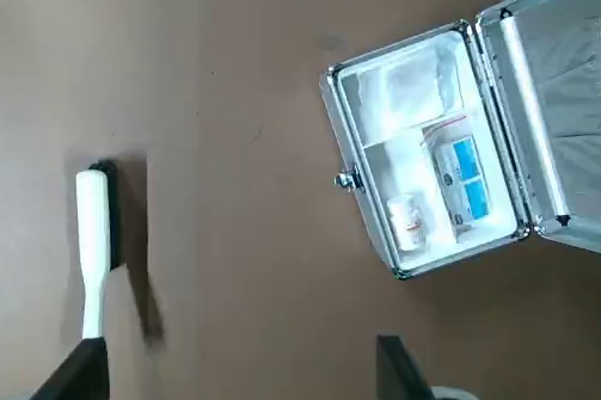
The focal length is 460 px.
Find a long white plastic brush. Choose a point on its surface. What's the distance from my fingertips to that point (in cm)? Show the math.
Where the fingertips would meet: at (246, 340), depth ≈ 15.6 cm
Long white plastic brush: at (93, 211), depth ≈ 58.4 cm
Ahead = object depth − fingertip depth = 58.4 − 15.6 = 42.8 cm
Right of the fingertips ≈ -21.6 cm
Down from the fingertips ≈ -1.3 cm
Total distance = √(ahead² + right² + down²) = √(42.8² + (-21.6)² + (-1.3)²) = 48.0 cm
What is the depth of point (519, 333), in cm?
64.7
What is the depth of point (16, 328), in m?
0.645
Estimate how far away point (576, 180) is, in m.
0.461
